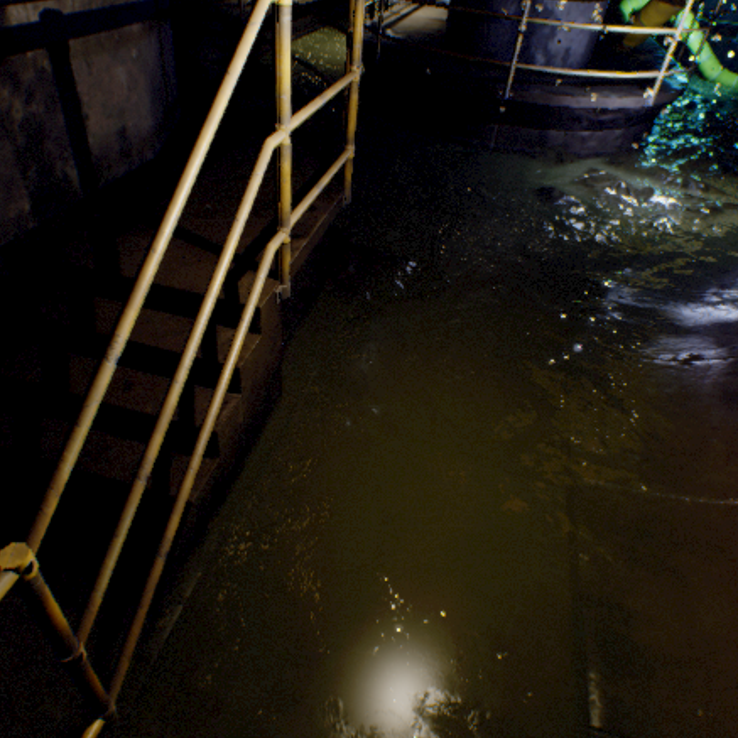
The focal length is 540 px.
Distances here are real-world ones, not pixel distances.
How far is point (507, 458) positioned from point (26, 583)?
2.56m

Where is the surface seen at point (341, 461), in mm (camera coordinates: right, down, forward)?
(-156, 531, 3123)

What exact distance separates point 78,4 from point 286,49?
159 cm

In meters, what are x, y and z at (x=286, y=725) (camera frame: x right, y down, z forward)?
(-0.32, 1.37, 2.13)

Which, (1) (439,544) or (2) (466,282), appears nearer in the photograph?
(1) (439,544)

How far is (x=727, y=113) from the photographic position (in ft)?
31.9

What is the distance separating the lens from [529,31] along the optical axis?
6.99m

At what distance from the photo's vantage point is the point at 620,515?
9.38ft

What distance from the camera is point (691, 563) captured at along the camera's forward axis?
104 inches

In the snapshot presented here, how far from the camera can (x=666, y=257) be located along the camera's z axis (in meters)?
5.19

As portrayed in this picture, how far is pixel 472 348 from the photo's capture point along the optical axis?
4.04 m

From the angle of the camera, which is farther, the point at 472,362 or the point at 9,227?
the point at 472,362

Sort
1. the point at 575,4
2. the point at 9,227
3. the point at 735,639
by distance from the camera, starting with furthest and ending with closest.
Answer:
the point at 575,4
the point at 9,227
the point at 735,639

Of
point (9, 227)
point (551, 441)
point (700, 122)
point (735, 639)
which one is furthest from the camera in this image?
point (700, 122)

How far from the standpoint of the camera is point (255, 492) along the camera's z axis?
2913 millimetres

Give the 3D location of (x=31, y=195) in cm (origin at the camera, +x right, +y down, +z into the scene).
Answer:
(-178, -92, 278)

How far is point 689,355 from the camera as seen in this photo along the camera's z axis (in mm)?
3827

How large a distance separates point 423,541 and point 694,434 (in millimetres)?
1808

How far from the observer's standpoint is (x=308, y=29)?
1197 cm

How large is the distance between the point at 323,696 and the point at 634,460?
6.90 ft

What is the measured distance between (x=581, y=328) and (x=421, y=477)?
194 centimetres

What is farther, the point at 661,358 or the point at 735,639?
the point at 661,358

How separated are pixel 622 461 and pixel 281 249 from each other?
2250 mm
